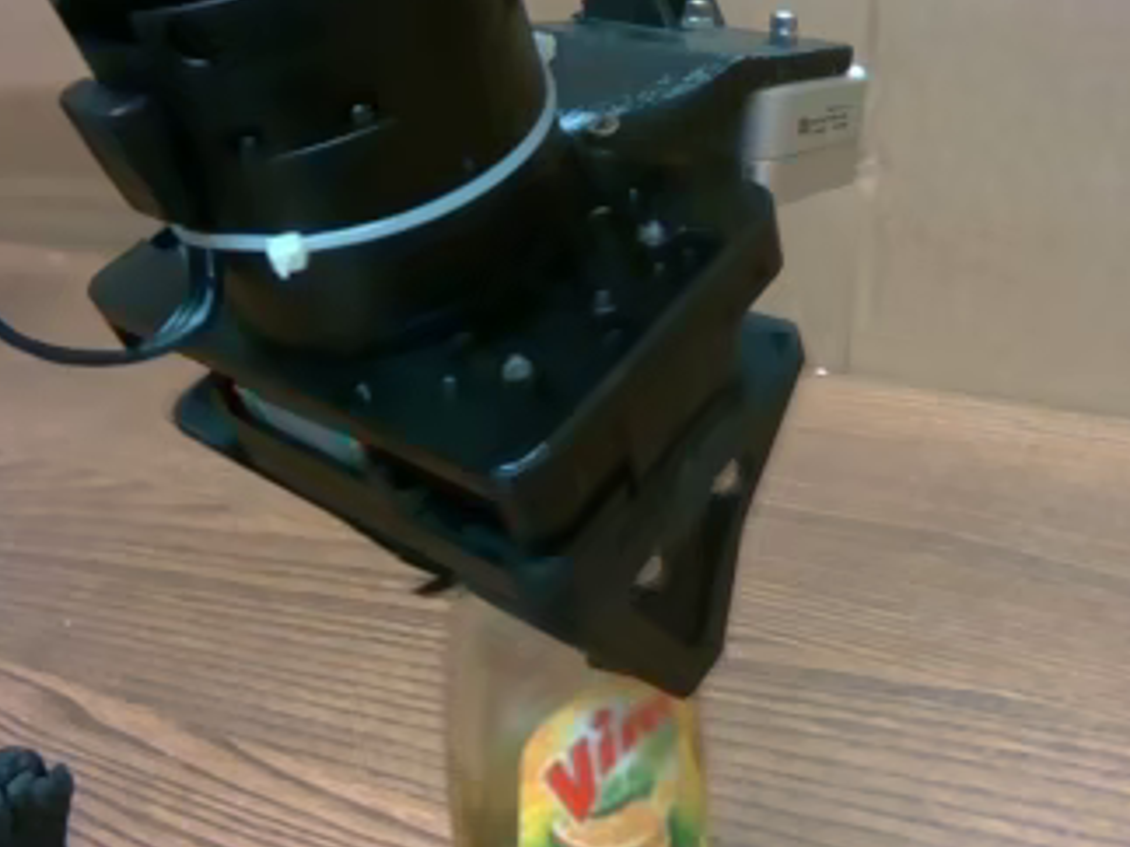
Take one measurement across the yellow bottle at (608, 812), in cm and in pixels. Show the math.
Real size ~ 5.9 cm
Edge pixels: (451, 819), (706, 808)
Apparent size = sqrt((706 - 451)**2 + (819 - 808)**2) = 255 px
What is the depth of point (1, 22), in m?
0.84
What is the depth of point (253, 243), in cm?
14.6
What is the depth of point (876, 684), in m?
0.40
